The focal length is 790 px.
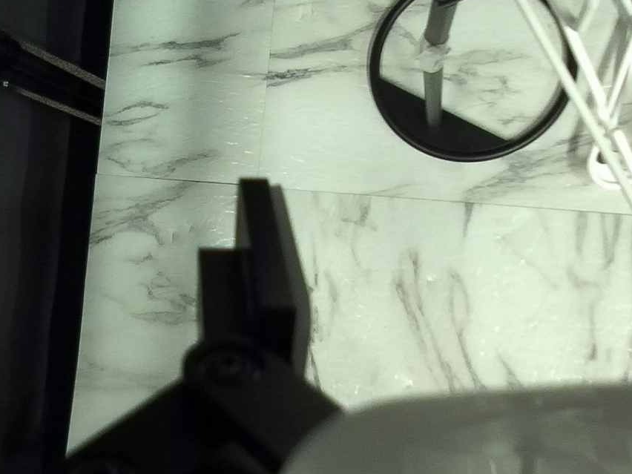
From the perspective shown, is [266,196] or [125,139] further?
[125,139]

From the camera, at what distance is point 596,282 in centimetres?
68.2

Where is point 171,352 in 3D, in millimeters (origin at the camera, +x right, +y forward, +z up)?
(-130, 728, -105)

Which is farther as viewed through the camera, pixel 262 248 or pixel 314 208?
pixel 314 208

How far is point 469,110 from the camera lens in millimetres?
701

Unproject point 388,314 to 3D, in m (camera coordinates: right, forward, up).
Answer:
(0.058, 0.704, -0.064)

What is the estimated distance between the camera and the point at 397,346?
27.61 inches

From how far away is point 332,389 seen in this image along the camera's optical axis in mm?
707

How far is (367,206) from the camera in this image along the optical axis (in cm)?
71.0

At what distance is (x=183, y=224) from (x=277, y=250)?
2.024 ft

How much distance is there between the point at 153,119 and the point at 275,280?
650 millimetres

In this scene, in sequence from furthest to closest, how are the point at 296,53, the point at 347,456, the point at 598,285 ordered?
the point at 296,53, the point at 598,285, the point at 347,456

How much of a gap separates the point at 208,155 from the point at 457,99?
8.55 inches

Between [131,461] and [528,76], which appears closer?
[131,461]

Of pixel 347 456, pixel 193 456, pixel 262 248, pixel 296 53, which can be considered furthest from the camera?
pixel 296 53

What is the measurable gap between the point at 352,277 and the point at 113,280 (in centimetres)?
21.8

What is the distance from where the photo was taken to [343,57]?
0.719 meters

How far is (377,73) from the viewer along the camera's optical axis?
712 mm

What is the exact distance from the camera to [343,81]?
2.356ft

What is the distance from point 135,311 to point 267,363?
2.128 feet

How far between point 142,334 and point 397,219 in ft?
0.817

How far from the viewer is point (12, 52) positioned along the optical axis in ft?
2.530

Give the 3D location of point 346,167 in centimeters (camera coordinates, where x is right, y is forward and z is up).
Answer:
(2.5, 71.4, 6.0)
